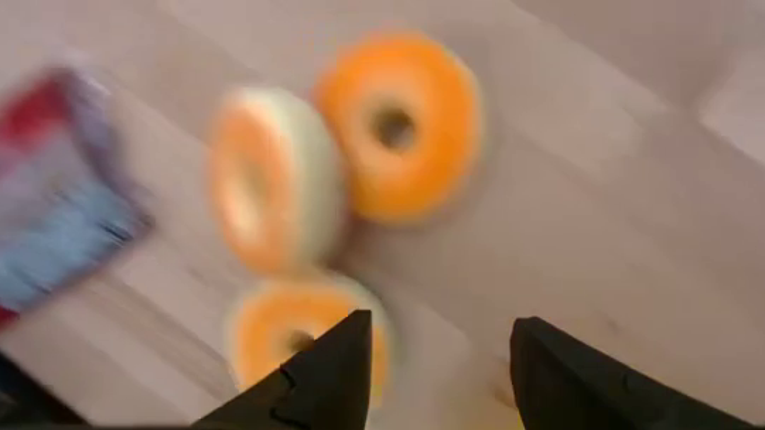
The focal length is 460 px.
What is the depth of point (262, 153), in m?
0.186
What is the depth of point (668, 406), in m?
0.062
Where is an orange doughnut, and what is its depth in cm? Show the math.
Pixel: (277, 178)
Edges: (277, 89), (277, 270)
Apparent size = 270 - 89 = 181 px
Physical size ~ 7.7 cm
Depth = focal length * physical size / apparent size = 460 * 7.7 / 181 = 19.6 cm
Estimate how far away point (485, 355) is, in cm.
23.4
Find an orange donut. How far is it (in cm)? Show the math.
Pixel: (399, 106)
Edges: (376, 36), (438, 207)
Apparent size = sqrt((438 - 376)**2 + (207 - 36)**2) = 182 px
Physical size ~ 7.9 cm
Depth = focal length * physical size / apparent size = 460 * 7.9 / 182 = 20.0 cm
